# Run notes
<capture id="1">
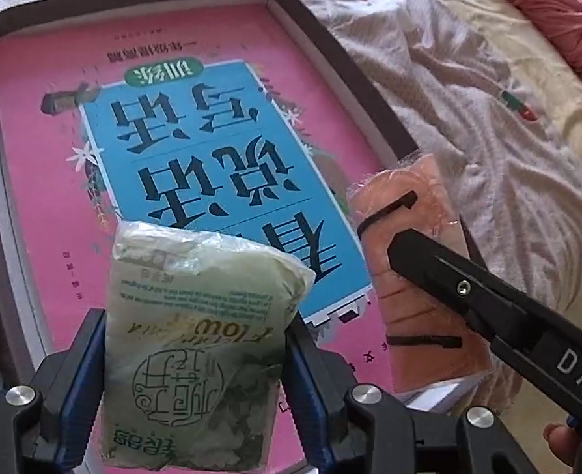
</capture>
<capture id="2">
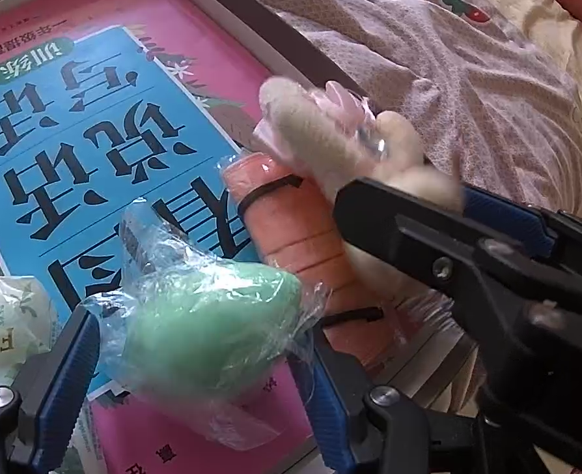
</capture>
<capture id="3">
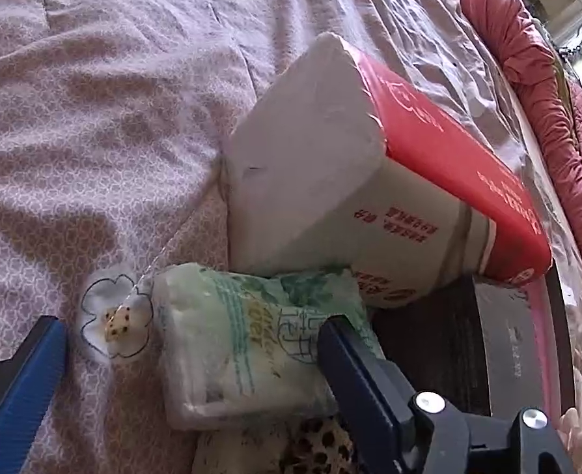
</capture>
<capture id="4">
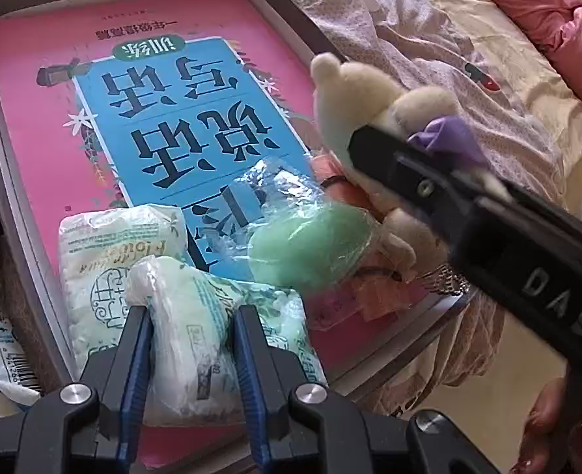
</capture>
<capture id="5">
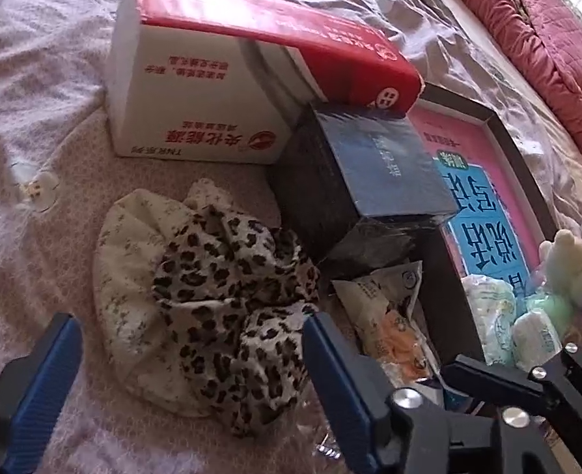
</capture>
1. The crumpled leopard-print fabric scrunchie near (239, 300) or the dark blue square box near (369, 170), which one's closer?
Of the dark blue square box near (369, 170) and the crumpled leopard-print fabric scrunchie near (239, 300), the camera is closer to the crumpled leopard-print fabric scrunchie.
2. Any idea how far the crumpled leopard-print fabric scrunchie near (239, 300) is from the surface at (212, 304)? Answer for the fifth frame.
The distance from the crumpled leopard-print fabric scrunchie near (239, 300) to the surface at (212, 304) is 1.2 cm.
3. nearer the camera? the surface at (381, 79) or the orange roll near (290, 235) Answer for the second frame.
Of the two, the surface at (381, 79) and the orange roll near (290, 235), the one nearest the camera is the orange roll near (290, 235).
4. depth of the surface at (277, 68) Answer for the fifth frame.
The camera sees the surface at (277, 68) at a depth of 18.3 cm.
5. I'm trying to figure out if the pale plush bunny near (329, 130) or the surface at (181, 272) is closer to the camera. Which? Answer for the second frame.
Between the pale plush bunny near (329, 130) and the surface at (181, 272), the lens is nearest to the surface at (181, 272).
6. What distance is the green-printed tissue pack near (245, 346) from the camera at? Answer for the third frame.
Relative to the camera, the green-printed tissue pack near (245, 346) sits at a depth of 10.6 cm.
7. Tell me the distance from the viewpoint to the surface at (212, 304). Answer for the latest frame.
Measured from the camera, the surface at (212, 304) is 15.0 cm away.
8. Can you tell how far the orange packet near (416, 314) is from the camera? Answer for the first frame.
From the lens, the orange packet near (416, 314) is about 15.4 cm away.
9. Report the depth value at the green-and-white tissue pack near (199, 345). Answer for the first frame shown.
As far as I can tell, the green-and-white tissue pack near (199, 345) is 9.6 cm from the camera.
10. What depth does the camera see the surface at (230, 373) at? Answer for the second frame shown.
Relative to the camera, the surface at (230, 373) sits at a depth of 10.0 cm.
